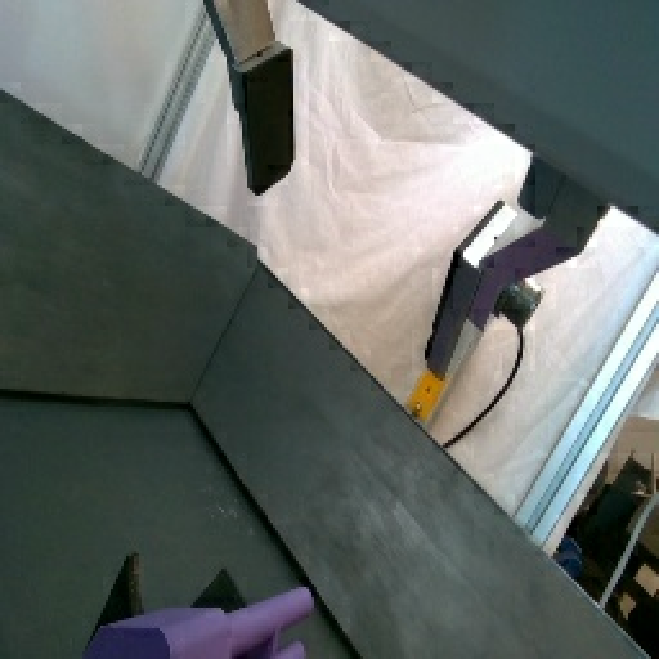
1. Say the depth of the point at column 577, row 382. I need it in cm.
I'd say 51.0 cm.
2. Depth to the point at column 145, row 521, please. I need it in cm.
34.4 cm.
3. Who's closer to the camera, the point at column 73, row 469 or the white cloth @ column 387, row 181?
That would be the point at column 73, row 469.
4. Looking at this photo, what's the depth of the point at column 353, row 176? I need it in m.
0.712 m or so.
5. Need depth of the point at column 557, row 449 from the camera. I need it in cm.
49.6 cm from the camera.
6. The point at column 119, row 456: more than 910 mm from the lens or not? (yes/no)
No.
